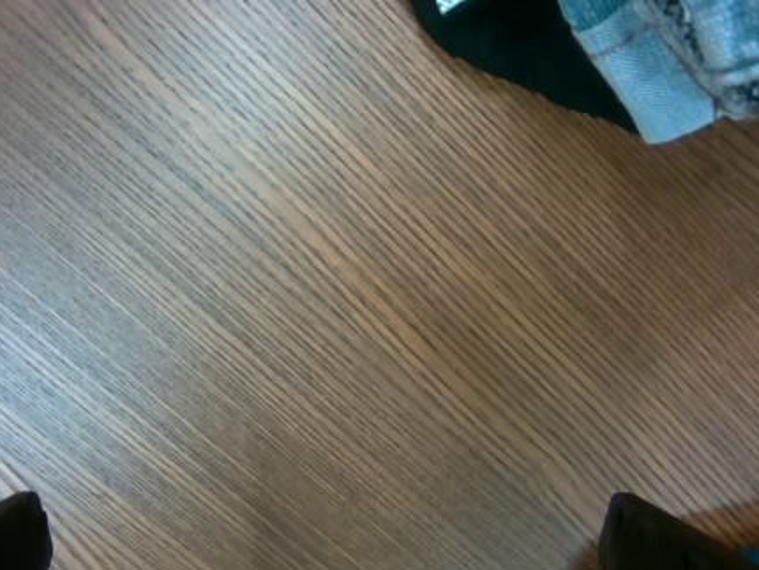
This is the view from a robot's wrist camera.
How far must the arm move sideways so the gripper is aligned with the dark garment at pixel x=511, y=36 (m)? Just the number. Count left as positive.
=> -0.050
how far do I still have to push forward to be even with the dark garment at pixel x=511, y=36
[m] Just the number.
=> 0.101
